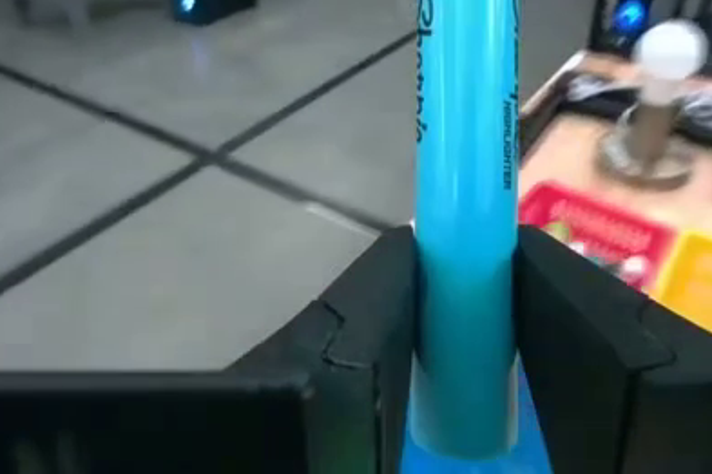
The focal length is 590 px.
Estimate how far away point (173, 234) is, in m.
1.818
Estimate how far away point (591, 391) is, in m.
0.069
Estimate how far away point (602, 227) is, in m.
0.469
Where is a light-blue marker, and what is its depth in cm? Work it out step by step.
Location: (464, 422)
Edges: (417, 140), (515, 141)
Span in pixels = sqrt((515 - 417)**2 + (141 - 140)**2) = 98 px
Actual span ~ 1.6 cm
Distance = focal length * actual span / span in pixels = 590 * 1.6 / 98 = 9.6 cm
